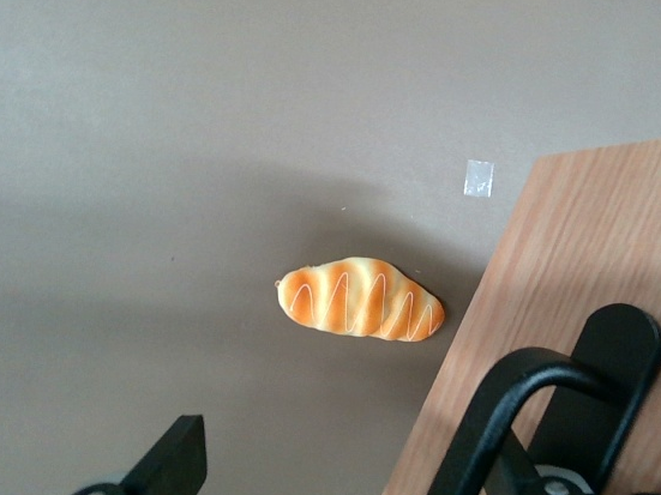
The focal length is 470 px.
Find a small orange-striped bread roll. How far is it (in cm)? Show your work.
Position in the image: (359, 299)
Opposite edges: (275, 286), (445, 307)
Size in pixels = sqrt((445 - 275)^2 + (307 - 286)^2) = 171 px
Actual size: about 13.6 cm
Depth = focal length * actual size / size in pixels = 470 * 13.6 / 171 = 37.4 cm
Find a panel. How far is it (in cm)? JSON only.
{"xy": [634, 245], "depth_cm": 15.3}
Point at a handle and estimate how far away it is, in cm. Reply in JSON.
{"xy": [496, 397], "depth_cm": 12.0}
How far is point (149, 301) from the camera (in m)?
0.352
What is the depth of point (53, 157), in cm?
32.7
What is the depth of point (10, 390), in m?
0.340
